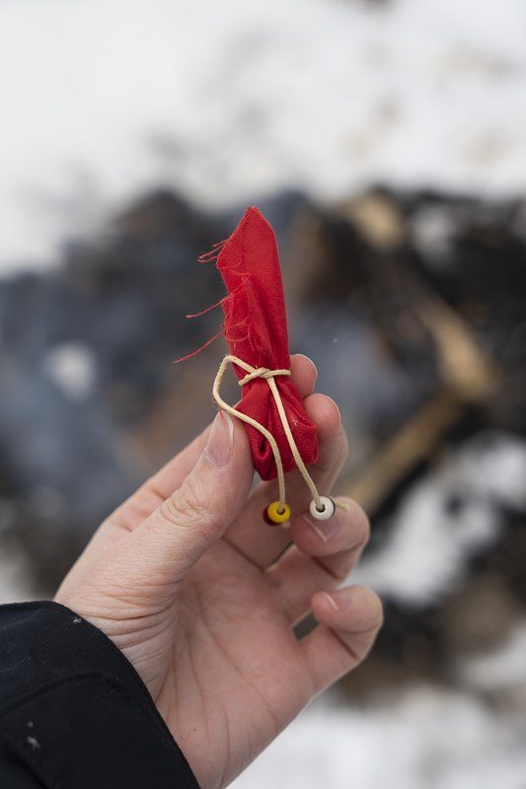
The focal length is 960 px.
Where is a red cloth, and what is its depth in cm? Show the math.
Pixel: (263, 340)
Opposite edges: (247, 210), (286, 470)
Apparent size = √((286 − 247)² + (470 − 210)²) = 263 px
Physical size ≈ 9.7 cm
Depth = focal length × physical size / apparent size = 960 × 9.7 / 263 = 35.4 cm
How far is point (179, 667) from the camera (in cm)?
38.3
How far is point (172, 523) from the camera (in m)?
0.34
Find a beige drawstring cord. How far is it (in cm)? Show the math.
Pixel: (263, 431)
Opposite edges: (230, 354), (321, 512)
Apparent size = √((321 − 230)² + (512 − 354)²) = 182 px
Physical size ≈ 6.7 cm
Depth = focal length × physical size / apparent size = 960 × 6.7 / 182 = 35.3 cm
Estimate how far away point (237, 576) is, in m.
0.42
